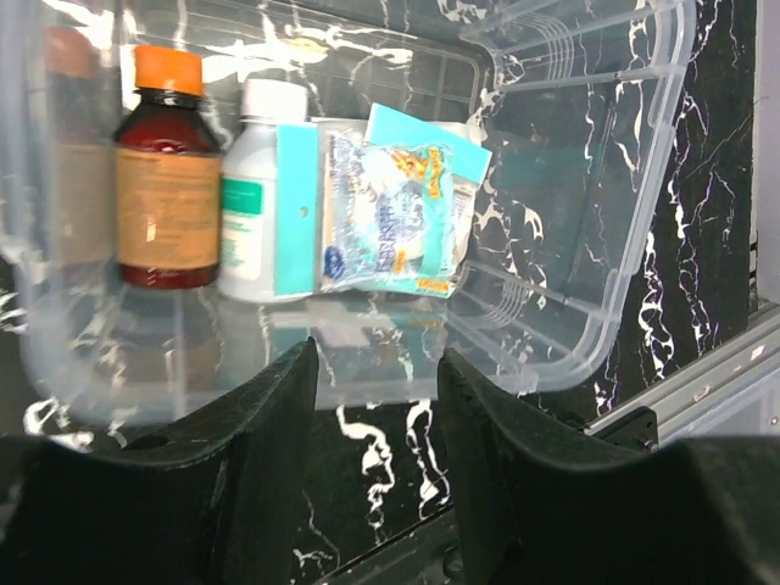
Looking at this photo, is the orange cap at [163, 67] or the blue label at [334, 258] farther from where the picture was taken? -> blue label
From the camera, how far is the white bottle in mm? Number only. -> 210
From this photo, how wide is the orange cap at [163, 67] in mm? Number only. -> 16
